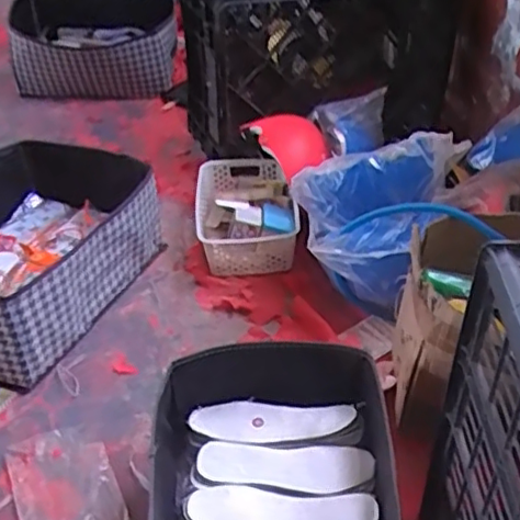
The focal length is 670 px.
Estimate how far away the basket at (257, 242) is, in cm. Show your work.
Opposite edges: (246, 159), (246, 276)
Physical size ~ 23.9 cm
Size in the image = 276 - 159 = 117 px
Distance = focal length * physical size / size in the image = 670 * 23.9 / 117 = 136.9 cm
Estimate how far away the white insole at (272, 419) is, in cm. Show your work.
Opposite edges: (187, 419), (351, 425)
Physical size ~ 22.1 cm
Size in the image = sqrt((351 - 187)**2 + (425 - 419)**2) = 164 px
Distance = focal length * physical size / size in the image = 670 * 22.1 / 164 = 90.3 cm
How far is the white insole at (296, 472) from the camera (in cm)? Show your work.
Opposite edges: (195, 465), (374, 472)
Physical size ~ 23.0 cm
Size in the image = sqrt((374 - 195)**2 + (472 - 465)**2) = 179 px
Distance = focal length * physical size / size in the image = 670 * 23.0 / 179 = 86.1 cm
